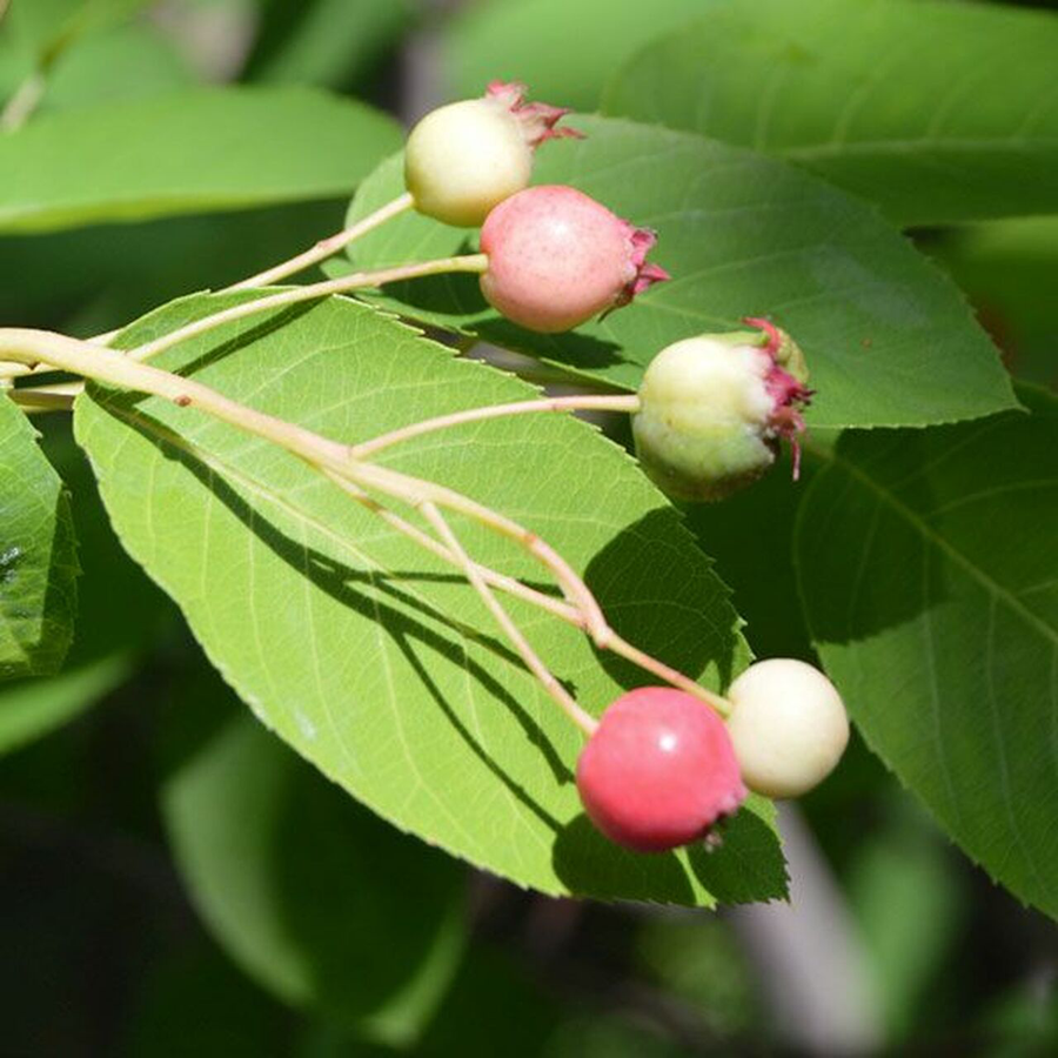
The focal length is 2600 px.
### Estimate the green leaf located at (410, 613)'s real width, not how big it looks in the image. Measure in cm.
2.1cm

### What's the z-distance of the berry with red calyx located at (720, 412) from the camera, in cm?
11.9cm

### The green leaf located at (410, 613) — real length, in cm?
4.2cm

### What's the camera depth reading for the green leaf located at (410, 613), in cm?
12.7cm

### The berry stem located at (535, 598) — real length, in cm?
2.2cm

